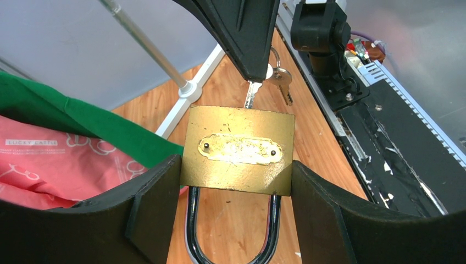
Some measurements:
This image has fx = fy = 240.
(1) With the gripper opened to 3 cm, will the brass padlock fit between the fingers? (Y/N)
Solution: N
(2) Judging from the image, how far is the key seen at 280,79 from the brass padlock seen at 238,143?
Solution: 7.0 cm
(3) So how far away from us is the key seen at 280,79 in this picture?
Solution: 18.0 cm
